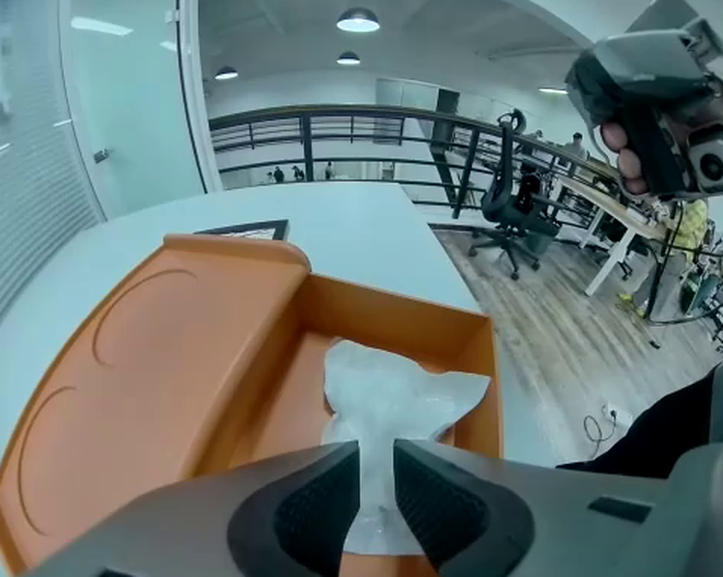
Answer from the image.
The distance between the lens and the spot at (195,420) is 7.5 centimeters.
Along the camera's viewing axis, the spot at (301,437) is 12.1 centimeters out.
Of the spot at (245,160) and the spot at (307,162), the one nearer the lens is the spot at (307,162).
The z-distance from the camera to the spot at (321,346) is 17.1 centimeters.
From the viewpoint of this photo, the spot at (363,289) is 15.2 centimeters away.
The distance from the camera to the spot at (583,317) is 121.7 centimeters.
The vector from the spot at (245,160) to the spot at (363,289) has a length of 284.1 centimeters.
